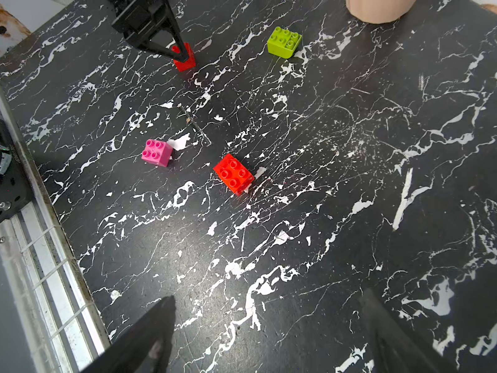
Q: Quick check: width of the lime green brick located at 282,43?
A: It measures about 4.6 centimetres.
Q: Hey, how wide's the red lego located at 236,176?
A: Just about 3.1 centimetres.
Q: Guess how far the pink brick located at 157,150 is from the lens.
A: Somewhere near 31.6 centimetres.
